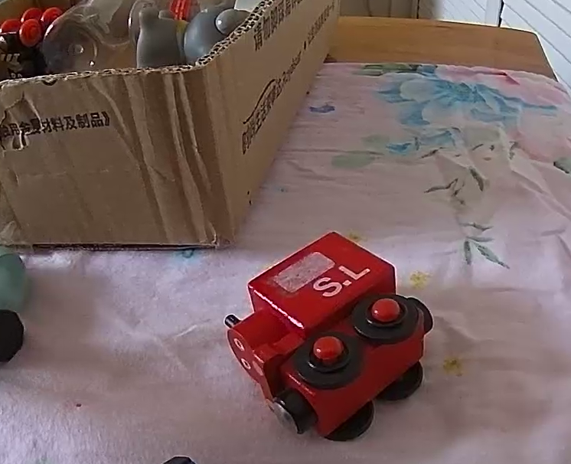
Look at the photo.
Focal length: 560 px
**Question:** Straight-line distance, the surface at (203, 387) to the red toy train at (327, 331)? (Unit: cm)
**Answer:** 4.8

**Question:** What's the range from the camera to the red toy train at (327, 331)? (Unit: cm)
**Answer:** 15.1

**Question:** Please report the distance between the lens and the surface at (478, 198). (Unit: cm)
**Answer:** 22.8

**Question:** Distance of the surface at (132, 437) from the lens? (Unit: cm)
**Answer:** 16.0

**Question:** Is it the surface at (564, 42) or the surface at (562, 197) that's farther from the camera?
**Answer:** surface at (564, 42)

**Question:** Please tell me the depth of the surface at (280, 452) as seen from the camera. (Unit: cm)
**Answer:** 15.1

